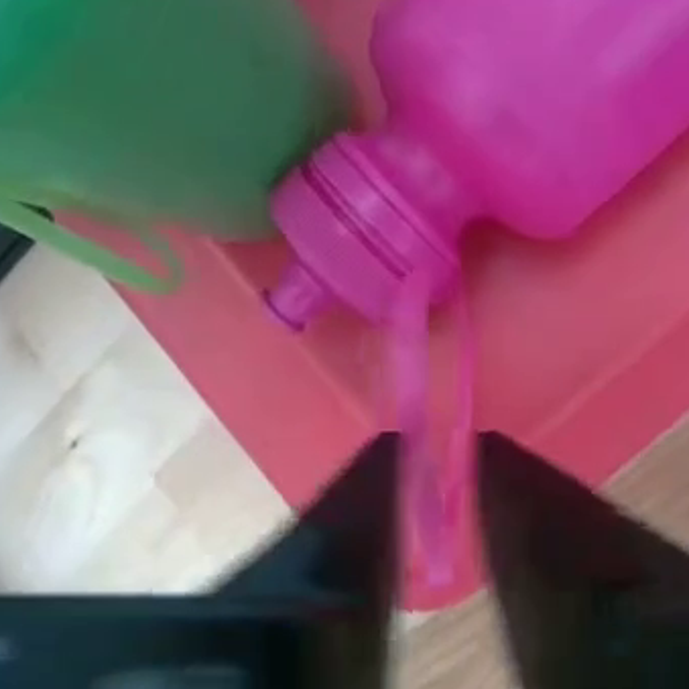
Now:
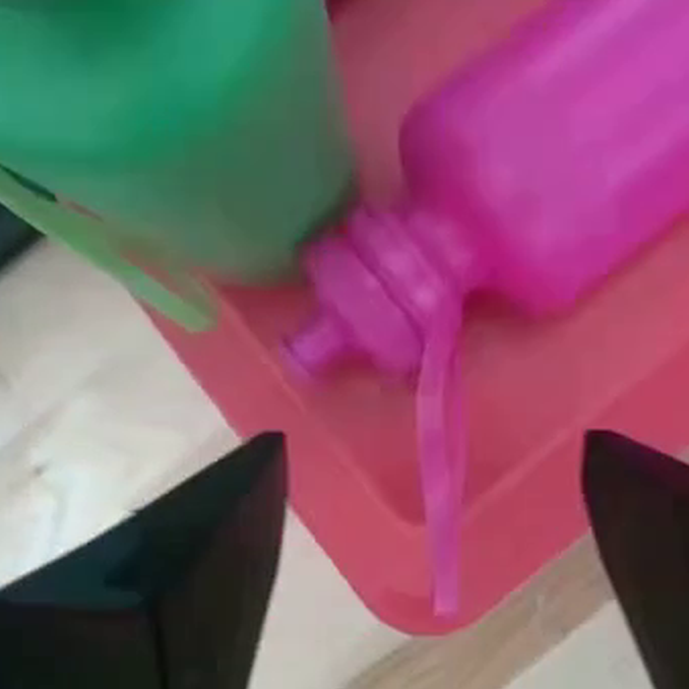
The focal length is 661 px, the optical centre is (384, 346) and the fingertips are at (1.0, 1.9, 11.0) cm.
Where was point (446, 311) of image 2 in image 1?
[428, 251]
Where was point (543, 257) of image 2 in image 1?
[533, 177]
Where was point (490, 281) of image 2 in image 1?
[485, 210]
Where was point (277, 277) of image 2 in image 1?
[267, 230]
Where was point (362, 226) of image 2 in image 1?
[325, 162]
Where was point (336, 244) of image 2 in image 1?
[298, 185]
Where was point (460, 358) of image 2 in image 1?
[464, 302]
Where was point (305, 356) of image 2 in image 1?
[287, 312]
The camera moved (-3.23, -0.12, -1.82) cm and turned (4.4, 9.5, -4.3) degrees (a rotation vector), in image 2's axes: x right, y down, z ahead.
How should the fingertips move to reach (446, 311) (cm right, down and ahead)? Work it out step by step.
Match in image 1: (428, 251)
Lens distortion: small
Corrected for the turn = (428, 251) rotated by (-4.4, -9.5, 4.3) degrees = (323, 302)
Parallax in x = 323 - 446 = -123 px
Pixels from centre = 323 - 384 = -61 px
Depth = (focal length * move right - pixels from centre * move ahead) / parallax = (661 * (-3.23) - (-61) * (-1.82)) / (-123) = (-2135.03 - 111.02) / (-123) = -2246.05 / (-123) = 18.3 cm
Right of the camera = (x - centre x) * depth / focal length = (446 - 384) * 18.3 / 661 = 1.7 cm
Down from the camera = (y - centre y) * depth / focal length = (311 - 346) * 18.3 / 661 = -1.0 cm
Offset = (right, down, depth) - fingertips = (1.7, -1.0, 18.3) - (1.0, 1.9, 11.0) = (0.7, -2.9, 7.3) cm
Is that point where the fingertips would close? no
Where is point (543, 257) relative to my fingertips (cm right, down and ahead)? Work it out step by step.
Match in image 1: (533, 177)
Lens distortion: small
Corrected for the turn = (533, 177) rotated by (-4.4, -9.5, 4.3) degrees = (429, 241)
Parallax in x = 429 - 543 = -114 px
Pixels from centre = 429 - 384 = 45 px
Depth = (focal length * move right - pixels from centre * move ahead) / parallax = (661 * (-3.23) - 45 * (-1.82)) / (-114) = (-2135.03 - (-81.9)) / (-114) = -2053.13 / (-114) = 18.0 cm
Right of the camera = (x - centre x) * depth / focal length = (543 - 384) * 18.0 / 661 = 4.3 cm
Down from the camera = (y - centre y) * depth / focal length = (257 - 346) * 18.0 / 661 = -2.4 cm
Offset = (right, down, depth) - fingertips = (4.3, -2.4, 18.0) - (1.0, 1.9, 11.0) = (3.3, -4.3, 7.0) cm
Is that point where the fingertips would close? no
